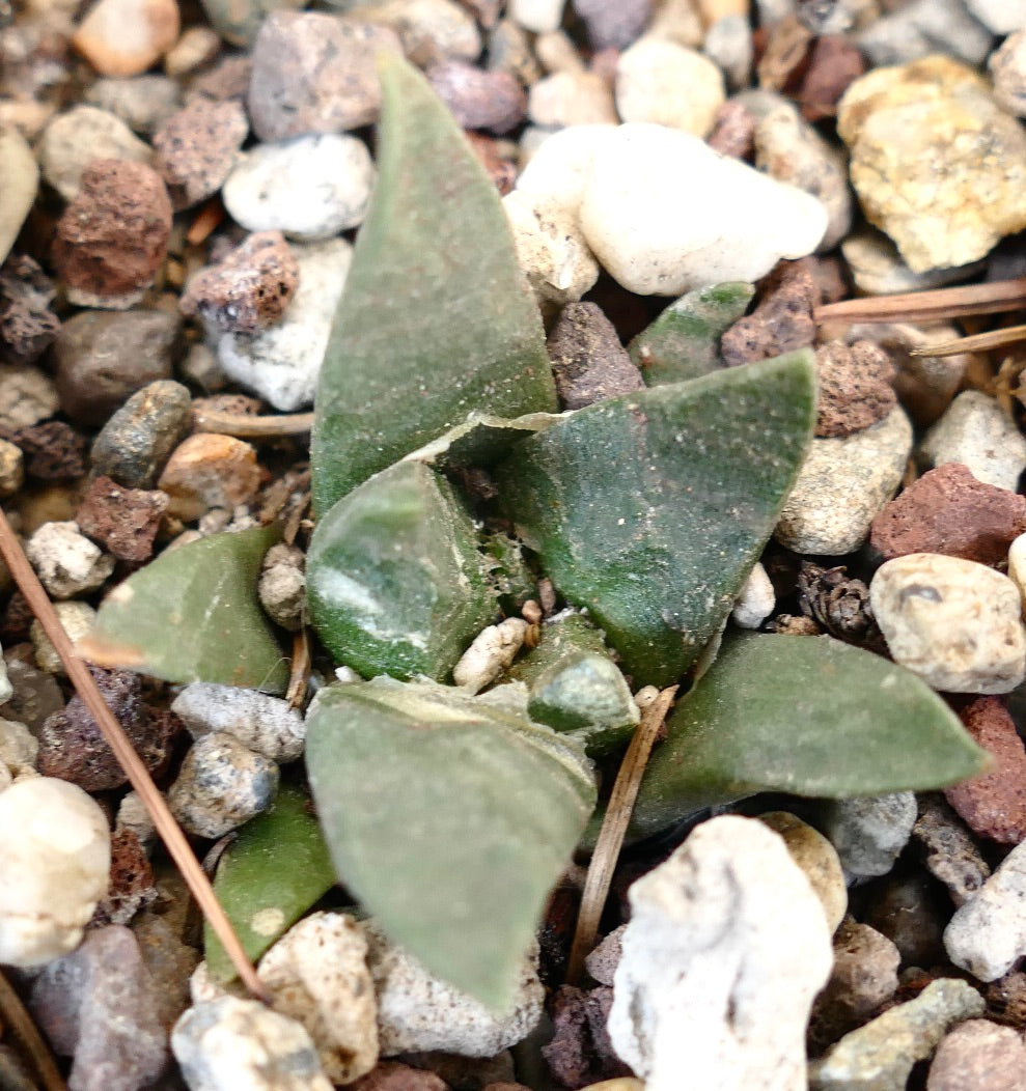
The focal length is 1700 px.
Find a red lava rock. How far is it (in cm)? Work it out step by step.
Position in the image: (315, 75)
Opposite edges: (249, 106), (395, 35)
Size in the image = sqrt((395 - 249)^2 + (106 - 35)^2) = 162 px
Real size: about 1.5 cm
Distance from the camera = focal length * real size / size in the image = 1700 * 1.5 / 162 = 15.7 cm
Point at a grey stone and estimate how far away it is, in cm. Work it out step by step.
Position in the image: (112, 359)
Opposite edges: (60, 394), (175, 315)
Size in the image = sqrt((175 - 60)^2 + (394 - 315)^2) = 140 px
Real size: about 1.2 cm
Distance from the camera = focal length * real size / size in the image = 1700 * 1.2 / 140 = 14.6 cm
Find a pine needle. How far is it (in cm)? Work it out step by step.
Position in the image: (614, 832)
Opposite edges: (569, 982), (665, 690)
Size in the image = sqrt((665 - 569)^2 + (982 - 690)^2) = 307 px
Real size: about 2.3 cm
Distance from the camera = focal length * real size / size in the image = 1700 * 2.3 / 307 = 12.7 cm
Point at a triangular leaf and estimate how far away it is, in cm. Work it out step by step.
Position in the image: (423, 303)
Opposite edges: (400, 457), (426, 84)
Size in the image = sqrt((426 - 400)^2 + (457 - 84)^2) = 374 px
Real size: about 2.6 cm
Distance from the camera = focal length * real size / size in the image = 1700 * 2.6 / 374 = 11.8 cm
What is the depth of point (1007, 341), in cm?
14.7
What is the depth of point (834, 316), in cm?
14.6
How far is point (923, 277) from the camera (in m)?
0.151
